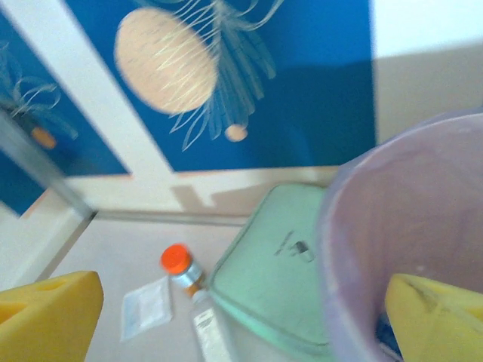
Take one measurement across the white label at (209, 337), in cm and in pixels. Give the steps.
Physical size ≈ 3.4 cm
Opposite edges: (199, 341), (221, 334)
Apparent size = √((221 − 199)² + (341 − 334)²) = 23 px
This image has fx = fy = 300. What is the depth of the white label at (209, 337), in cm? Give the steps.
Distance = focal length × physical size / apparent size = 300 × 3.4 / 23 = 44.3 cm
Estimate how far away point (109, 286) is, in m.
0.65
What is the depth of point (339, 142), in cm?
47.2
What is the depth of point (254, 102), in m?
0.46
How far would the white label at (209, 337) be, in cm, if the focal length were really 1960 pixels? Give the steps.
Distance = focal length × physical size / apparent size = 1960 × 3.4 / 23 = 289.7 cm
